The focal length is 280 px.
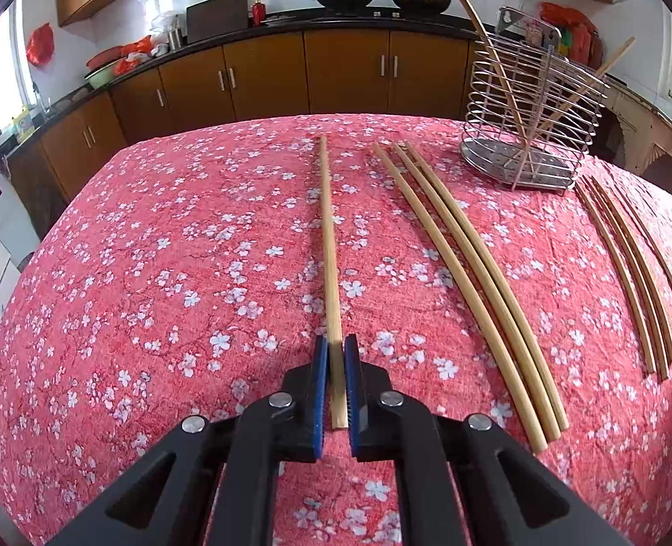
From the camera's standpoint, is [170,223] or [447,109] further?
[447,109]

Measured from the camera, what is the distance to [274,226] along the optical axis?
18.6 centimetres

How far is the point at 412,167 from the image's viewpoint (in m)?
0.220

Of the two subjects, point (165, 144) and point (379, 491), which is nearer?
point (379, 491)

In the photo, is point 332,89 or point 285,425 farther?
point 332,89

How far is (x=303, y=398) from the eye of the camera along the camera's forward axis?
3.02 inches

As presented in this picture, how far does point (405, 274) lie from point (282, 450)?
11.8 cm

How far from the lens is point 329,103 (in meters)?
1.177

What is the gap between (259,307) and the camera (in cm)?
14.6

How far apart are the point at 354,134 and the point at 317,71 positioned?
3.579 feet

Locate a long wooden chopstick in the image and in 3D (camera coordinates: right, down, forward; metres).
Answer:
(329, 251), at (-0.004, -0.013, 0.164)

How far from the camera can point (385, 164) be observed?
0.231 meters

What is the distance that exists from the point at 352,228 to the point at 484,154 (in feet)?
0.542

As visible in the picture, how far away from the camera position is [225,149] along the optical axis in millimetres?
273

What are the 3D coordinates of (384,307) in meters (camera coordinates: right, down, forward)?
(0.025, 0.018, 0.144)

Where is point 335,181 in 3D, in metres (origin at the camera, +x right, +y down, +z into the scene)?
(0.000, -0.073, 0.218)

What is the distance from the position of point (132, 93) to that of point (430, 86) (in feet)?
5.121

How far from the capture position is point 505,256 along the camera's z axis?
0.162 meters

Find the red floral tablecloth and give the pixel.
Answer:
[154,274]

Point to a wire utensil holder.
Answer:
(529, 113)
